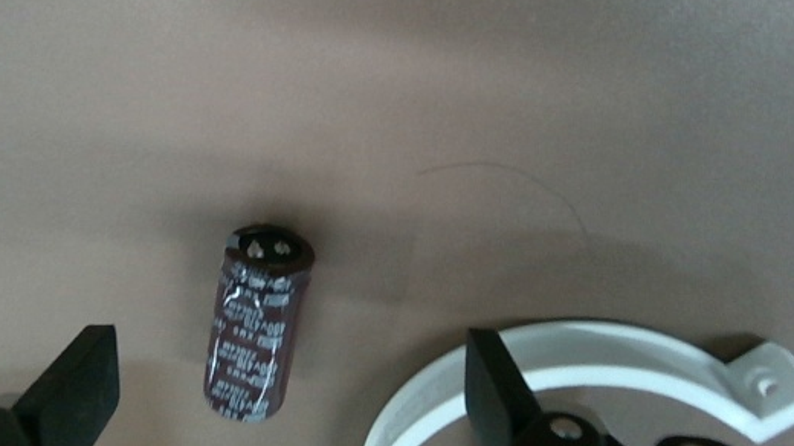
### What's the distance from my viewpoint to the electrolytic capacitor at (257,321)?
18.9 centimetres

### Measure the width of the electrolytic capacitor at (257,321) from the image.
2.8 centimetres

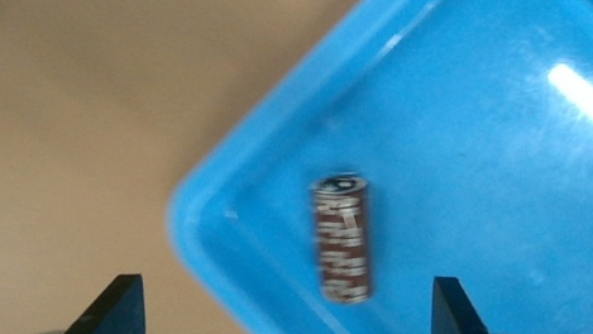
### What's the distance from my viewpoint to the brown electrolytic capacitor at (343,237)?
24.4 centimetres

### Measure the width of the brown electrolytic capacitor at (343,237) from the image.
2.7 centimetres

